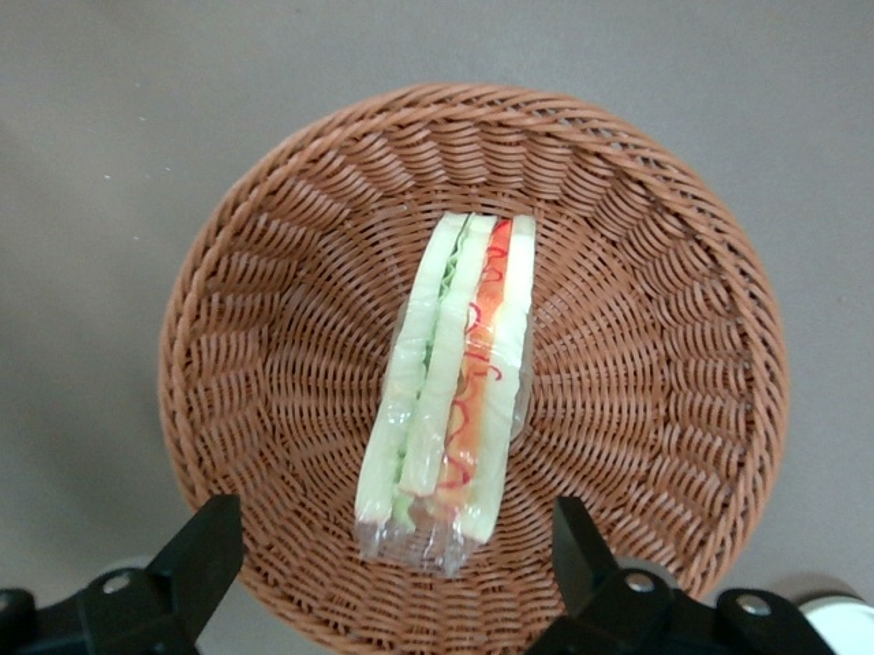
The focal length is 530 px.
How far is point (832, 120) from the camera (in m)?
0.264
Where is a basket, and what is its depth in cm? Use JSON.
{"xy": [275, 341], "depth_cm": 29.3}
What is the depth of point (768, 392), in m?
0.232
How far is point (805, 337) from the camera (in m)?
0.283
